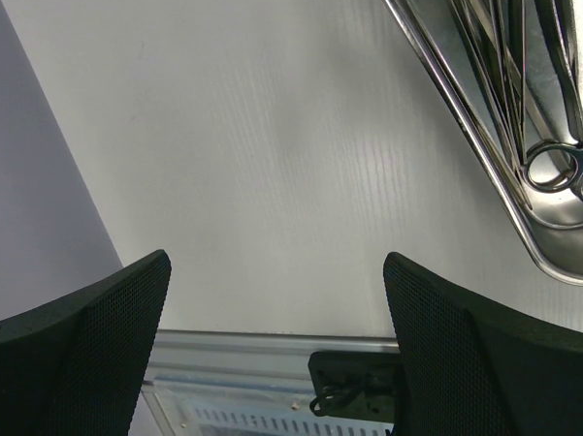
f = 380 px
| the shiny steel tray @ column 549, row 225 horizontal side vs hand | Right. |
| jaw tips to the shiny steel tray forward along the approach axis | 50 millimetres. |
